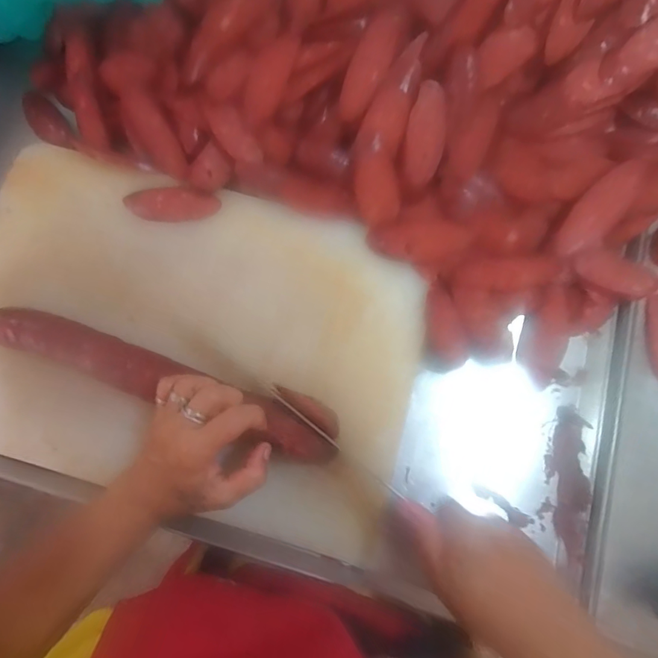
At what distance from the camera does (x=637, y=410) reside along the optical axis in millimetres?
453

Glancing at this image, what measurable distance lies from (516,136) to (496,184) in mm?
40

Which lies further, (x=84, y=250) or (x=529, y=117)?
(x=84, y=250)

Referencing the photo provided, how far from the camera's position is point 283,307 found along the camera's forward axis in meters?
0.427

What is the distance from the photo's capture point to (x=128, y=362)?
38.8 cm

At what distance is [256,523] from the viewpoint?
386 mm

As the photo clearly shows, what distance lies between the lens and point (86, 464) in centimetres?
39.2

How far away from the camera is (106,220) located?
1.432 feet

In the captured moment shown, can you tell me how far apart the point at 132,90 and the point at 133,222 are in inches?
4.99

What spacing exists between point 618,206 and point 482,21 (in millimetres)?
201

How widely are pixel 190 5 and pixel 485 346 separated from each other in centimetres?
40.6

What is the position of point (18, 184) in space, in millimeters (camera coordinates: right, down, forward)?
(-313, -146, 437)

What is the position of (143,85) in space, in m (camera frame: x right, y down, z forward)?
(-0.179, -0.233, 0.423)

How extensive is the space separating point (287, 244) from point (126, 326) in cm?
17.0

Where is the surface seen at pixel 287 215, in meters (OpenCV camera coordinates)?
(-0.042, -0.112, 0.444)

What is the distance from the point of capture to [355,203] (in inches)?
17.20

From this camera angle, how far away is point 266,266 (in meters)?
0.429

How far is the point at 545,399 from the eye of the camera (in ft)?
1.478

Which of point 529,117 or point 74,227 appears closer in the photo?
point 529,117

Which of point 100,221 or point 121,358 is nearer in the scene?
point 121,358

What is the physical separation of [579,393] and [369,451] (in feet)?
0.704
